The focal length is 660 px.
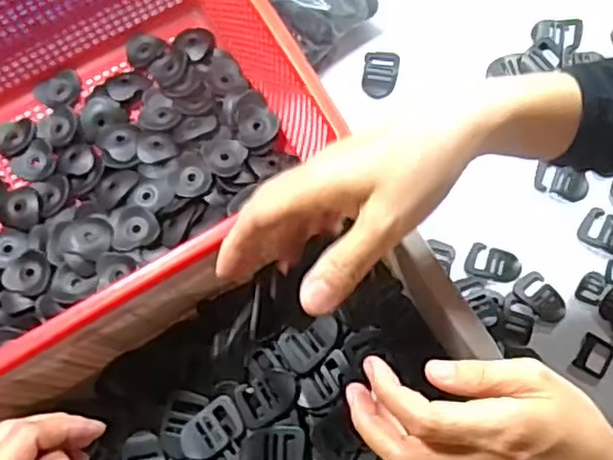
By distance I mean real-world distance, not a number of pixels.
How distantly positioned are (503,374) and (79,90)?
427 mm

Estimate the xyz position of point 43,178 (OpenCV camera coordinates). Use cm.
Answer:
(-20.8, -4.2, 55.6)

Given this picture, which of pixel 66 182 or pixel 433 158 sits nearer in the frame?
pixel 433 158

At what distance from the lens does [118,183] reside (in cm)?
53.5

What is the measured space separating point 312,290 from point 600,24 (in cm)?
40.5

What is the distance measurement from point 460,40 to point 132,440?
41.1cm

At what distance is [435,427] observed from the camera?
31.8cm

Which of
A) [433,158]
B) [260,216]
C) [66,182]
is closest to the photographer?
[433,158]

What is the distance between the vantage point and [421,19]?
0.575 m

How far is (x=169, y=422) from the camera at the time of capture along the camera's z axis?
1.586 ft

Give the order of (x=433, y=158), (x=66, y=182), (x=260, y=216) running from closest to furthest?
(x=433, y=158) → (x=260, y=216) → (x=66, y=182)

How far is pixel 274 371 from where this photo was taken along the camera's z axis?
471 mm

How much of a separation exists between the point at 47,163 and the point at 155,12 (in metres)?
0.159

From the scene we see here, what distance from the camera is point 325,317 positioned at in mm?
477

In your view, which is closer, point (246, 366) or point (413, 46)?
point (246, 366)

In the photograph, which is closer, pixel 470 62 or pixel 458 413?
pixel 458 413

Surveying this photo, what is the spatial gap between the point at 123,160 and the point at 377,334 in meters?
0.243

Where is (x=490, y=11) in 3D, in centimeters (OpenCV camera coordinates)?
(16.6, -19.7, 57.3)

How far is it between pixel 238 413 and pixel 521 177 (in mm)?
279

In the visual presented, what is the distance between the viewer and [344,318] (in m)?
0.476

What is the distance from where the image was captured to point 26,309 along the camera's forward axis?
52.2 centimetres

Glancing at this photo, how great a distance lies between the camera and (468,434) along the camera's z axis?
0.319 metres

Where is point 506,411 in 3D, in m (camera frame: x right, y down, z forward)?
(0.098, 0.089, 0.321)
